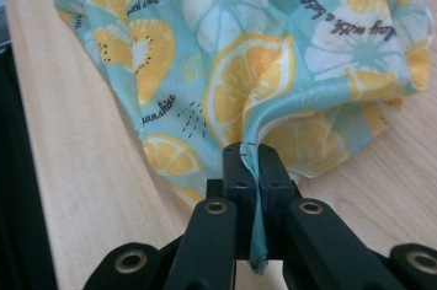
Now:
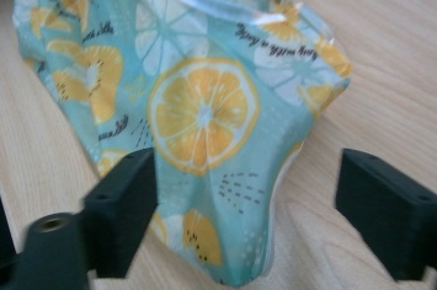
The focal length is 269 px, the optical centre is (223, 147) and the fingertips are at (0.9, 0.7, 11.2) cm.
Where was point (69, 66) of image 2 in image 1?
[112, 23]
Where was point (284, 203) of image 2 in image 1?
[336, 202]
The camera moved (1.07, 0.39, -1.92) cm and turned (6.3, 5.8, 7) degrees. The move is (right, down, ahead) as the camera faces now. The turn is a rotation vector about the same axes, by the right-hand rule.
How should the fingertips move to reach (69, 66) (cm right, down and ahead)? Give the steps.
Same point in image 1: (112, 23)
Lens distortion: small
Without the rotation = (112, 23) rotated by (-6.3, -5.8, -7) degrees = (71, 68)
Disparity in x = 71 - 69 = 2 px, too small to triangulate
Estimated depth ≈ 18.0 cm
Right of the camera = (x - centre x) * depth / focal length = (69 - 223) * 18.0 / 269 = -10.3 cm
Down from the camera = (y - centre y) * depth / focal length = (66 - 147) * 18.0 / 269 = -5.4 cm
Offset = (right, down, depth) - fingertips = (-10.3, -5.4, 18.0) - (0.9, 0.7, 11.2) = (-11.2, -6.1, 6.8) cm
Would closing now pinch that exact spot? no
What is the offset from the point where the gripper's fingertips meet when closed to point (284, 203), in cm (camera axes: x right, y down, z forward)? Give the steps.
Same point in image 1: (336, 202)
Lens distortion: small
Without the rotation = (336, 202) rotated by (-6.3, -5.8, -7) degrees = (315, 218)
Disparity in x = 315 - 284 = 31 px
Pixels from centre = 315 - 223 = 92 px
Depth = (focal length * move right - pixels from centre * move ahead) / disparity = (269 * 1.07 - 92 * (-1.92)) / 31 = (287.83 - (-176.64)) / 31 = 464.47 / 31 = 15.0 cm
Right of the camera = (x - centre x) * depth / focal length = (284 - 223) * 15.0 / 269 = 3.4 cm
Down from the camera = (y - centre y) * depth / focal length = (203 - 147) * 15.0 / 269 = 3.1 cm
Offset = (right, down, depth) - fingertips = (3.4, 3.1, 15.0) - (0.9, 0.7, 11.2) = (2.5, 2.4, 3.8) cm
Would closing now pinch that exact spot? no
